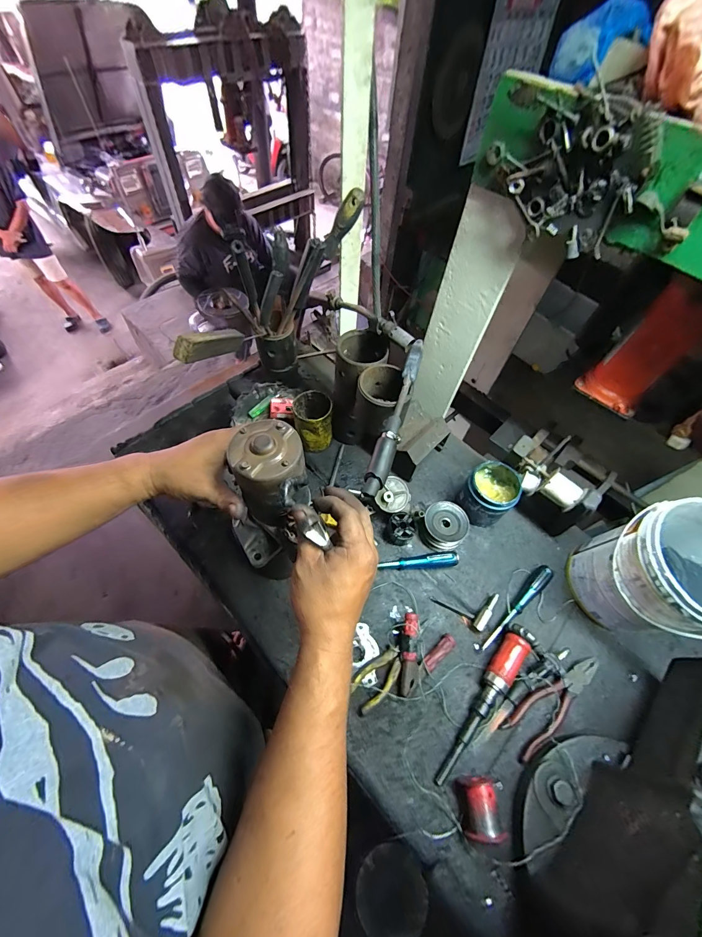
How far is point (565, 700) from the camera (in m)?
0.530
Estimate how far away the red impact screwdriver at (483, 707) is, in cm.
51.8
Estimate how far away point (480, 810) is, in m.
0.429
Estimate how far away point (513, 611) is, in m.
0.591
